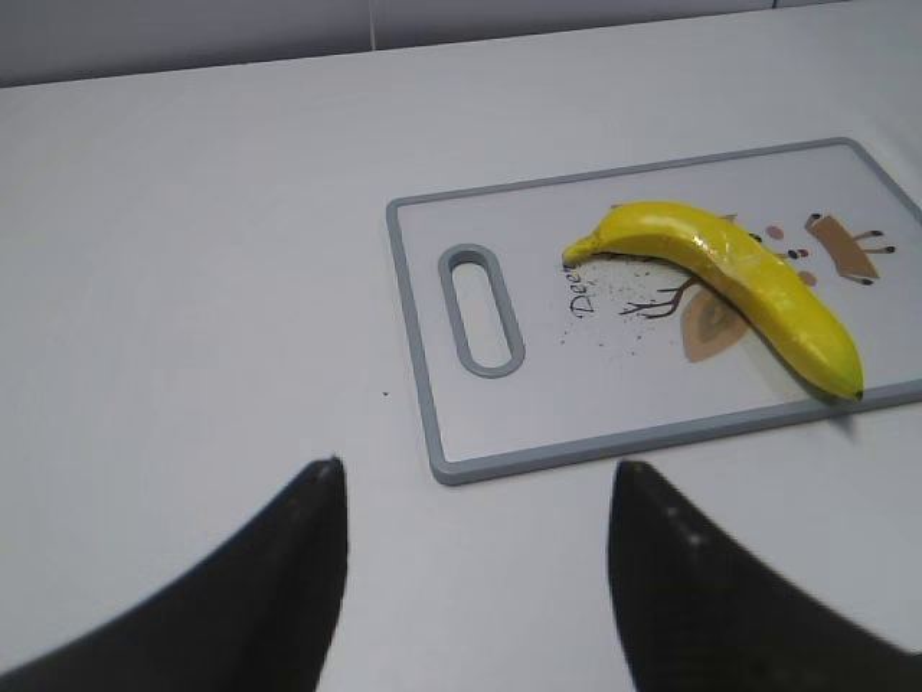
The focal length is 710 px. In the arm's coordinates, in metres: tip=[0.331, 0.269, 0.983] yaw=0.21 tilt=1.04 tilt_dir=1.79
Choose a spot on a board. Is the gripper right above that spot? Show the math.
Board: pixel (576, 418)
Spot straight below the gripper: below the picture
Gap right in the picture ~ 0.057 m
Gap up in the picture ~ 0.156 m
Picture right, in the arm's axes = (cos(yaw), sin(yaw)) = (cos(0.21), sin(0.21)) = (0.978, 0.208)
Picture up, in the arm's axes = (-sin(yaw), cos(yaw)) = (-0.208, 0.978)
Move = gap right * picture right + gap up * picture up = 0.057 * (0.978, 0.208) + 0.156 * (-0.208, 0.978) = (0.023, 0.164) m
Goal = tip + move = (0.331, 0.269) + (0.023, 0.164) = (0.354, 0.433) m
Distance to move = sqrt(0.023**2 + 0.164**2) = 0.166 m
Lined up (within 0.02 m)? 0.166 >= 0.02, so no
